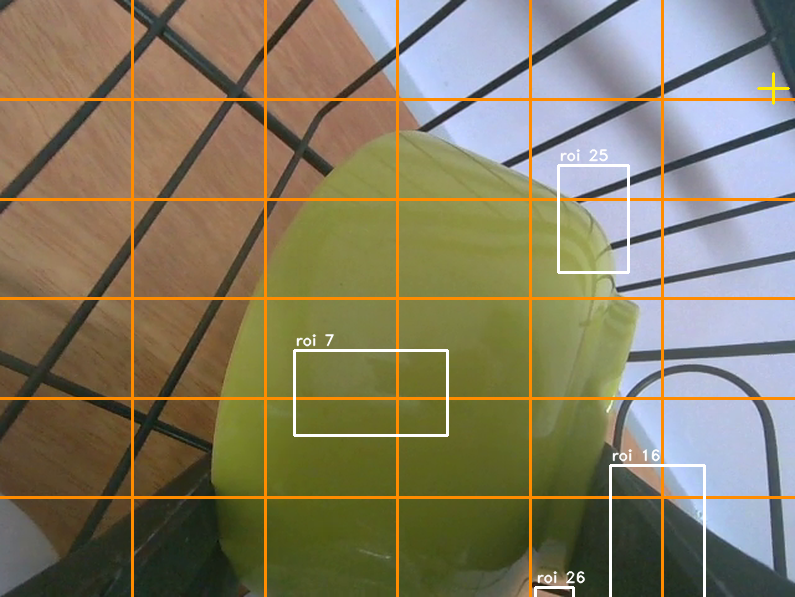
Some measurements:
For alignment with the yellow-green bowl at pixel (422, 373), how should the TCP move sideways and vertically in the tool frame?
right 0.004 m and up 0.029 m
